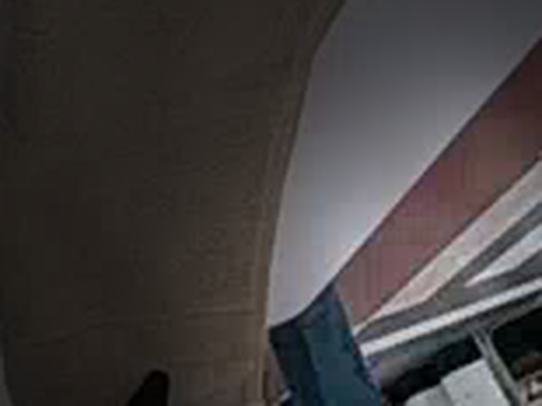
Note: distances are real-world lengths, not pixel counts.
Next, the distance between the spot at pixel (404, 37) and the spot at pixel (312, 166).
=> 0.14 meters.
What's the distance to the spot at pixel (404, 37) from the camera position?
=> 0.47 meters.
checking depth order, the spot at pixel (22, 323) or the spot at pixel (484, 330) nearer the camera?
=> The spot at pixel (22, 323).
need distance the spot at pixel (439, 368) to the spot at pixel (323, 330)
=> 7.21 meters.
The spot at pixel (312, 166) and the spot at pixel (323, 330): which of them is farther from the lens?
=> The spot at pixel (323, 330).
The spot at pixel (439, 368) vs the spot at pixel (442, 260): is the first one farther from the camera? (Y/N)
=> Y.
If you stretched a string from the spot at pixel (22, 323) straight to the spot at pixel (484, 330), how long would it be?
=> 9.30 meters.
